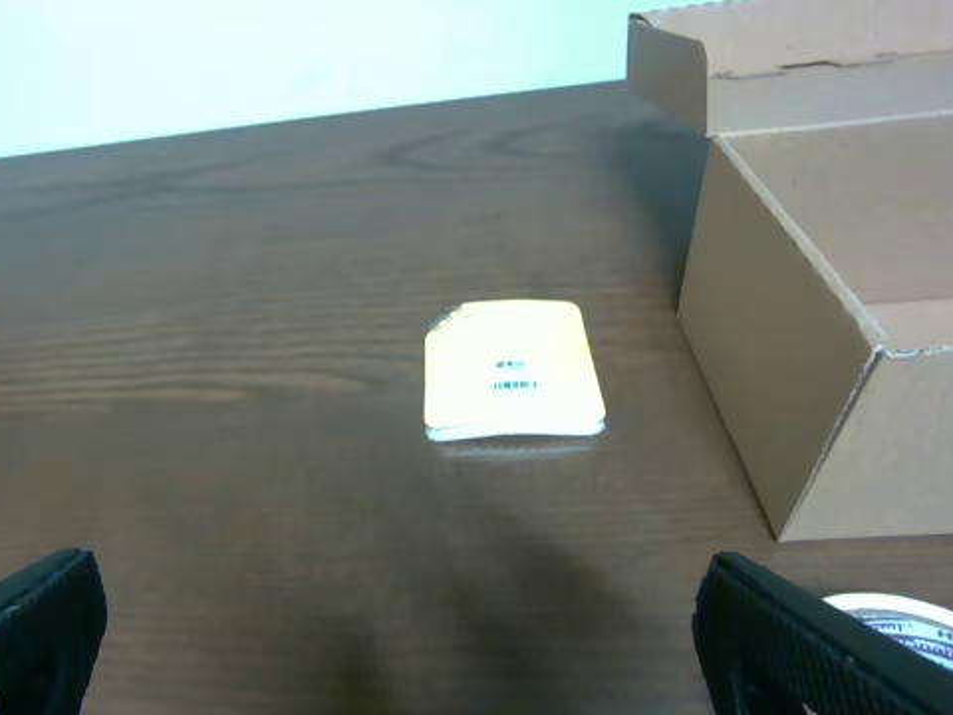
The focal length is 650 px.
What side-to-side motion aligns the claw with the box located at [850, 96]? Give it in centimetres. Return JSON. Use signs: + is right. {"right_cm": 22}
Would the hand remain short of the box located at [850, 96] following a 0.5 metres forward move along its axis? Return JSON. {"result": false}
